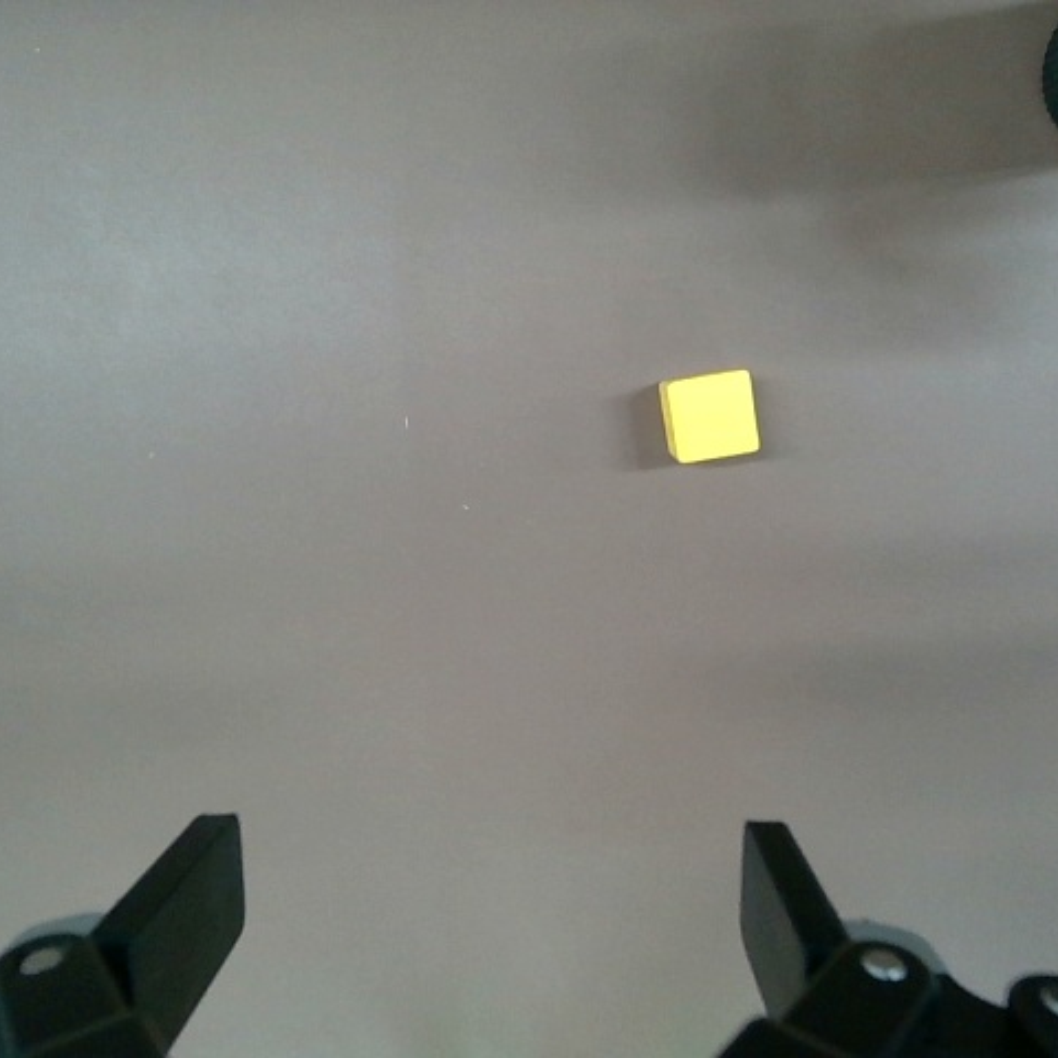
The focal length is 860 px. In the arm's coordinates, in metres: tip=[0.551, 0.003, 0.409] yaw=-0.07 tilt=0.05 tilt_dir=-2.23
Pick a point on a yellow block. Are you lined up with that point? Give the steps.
Yellow block: at (710, 408)
Spot straight below the gripper: (550, 525)
Offset right in the picture ≈ 0.097 m
Offset up in the picture ≈ 0.077 m
Picture right, in the arm's axes = (cos(yaw), sin(yaw)) = (cos(-0.07), sin(-0.07)) = (0.998, -0.070)
Picture up, in the arm's axes = (-sin(yaw), cos(yaw)) = (0.070, 0.998)
Move = offset right * picture right + offset up * picture up = 0.097 * (0.998, -0.070) + 0.077 * (0.070, 0.998) = (0.102, 0.070) m
New position = tip + move = (0.551, 0.003) + (0.102, 0.070) = (0.653, 0.073) m
Distance to move = sqrt(0.102^2 + 0.070^2) = 0.124 m
Lined up (within 0.02 m)? 0.124 >= 0.02, so no
